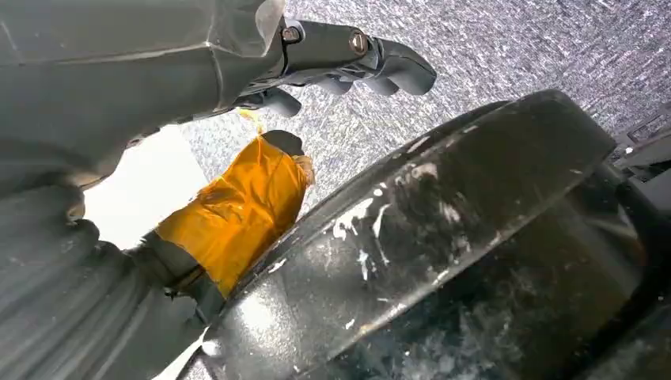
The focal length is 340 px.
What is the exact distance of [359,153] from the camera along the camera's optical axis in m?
0.827

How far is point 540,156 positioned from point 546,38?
1.906 feet

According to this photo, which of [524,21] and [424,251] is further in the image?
[524,21]

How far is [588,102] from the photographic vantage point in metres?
0.495

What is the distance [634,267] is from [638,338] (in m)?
0.014

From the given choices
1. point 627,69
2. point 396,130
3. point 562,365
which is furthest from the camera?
point 396,130

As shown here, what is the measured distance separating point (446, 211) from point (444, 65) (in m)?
0.655

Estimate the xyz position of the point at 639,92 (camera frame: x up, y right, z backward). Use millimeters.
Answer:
(135, 404, -453)

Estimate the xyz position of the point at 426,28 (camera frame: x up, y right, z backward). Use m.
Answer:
(0.310, 0.160, -0.638)

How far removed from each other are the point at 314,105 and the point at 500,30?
0.469 meters

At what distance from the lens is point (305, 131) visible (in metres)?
0.930

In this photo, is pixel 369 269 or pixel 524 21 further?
pixel 524 21

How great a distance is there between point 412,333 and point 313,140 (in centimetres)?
88.5

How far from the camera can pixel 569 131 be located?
63 mm

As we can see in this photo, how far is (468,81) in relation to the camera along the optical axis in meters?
0.611

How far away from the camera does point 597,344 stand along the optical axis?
4.9cm

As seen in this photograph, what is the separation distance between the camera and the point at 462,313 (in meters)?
0.051

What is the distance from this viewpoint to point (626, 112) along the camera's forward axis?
46.7 cm

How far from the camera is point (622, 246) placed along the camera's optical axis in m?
0.057

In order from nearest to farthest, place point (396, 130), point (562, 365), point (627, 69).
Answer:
point (562, 365)
point (627, 69)
point (396, 130)

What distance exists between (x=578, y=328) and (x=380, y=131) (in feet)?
2.427

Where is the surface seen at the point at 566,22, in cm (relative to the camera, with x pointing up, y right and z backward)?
(24.8, 33.0, -49.0)

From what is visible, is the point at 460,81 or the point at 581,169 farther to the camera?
the point at 460,81
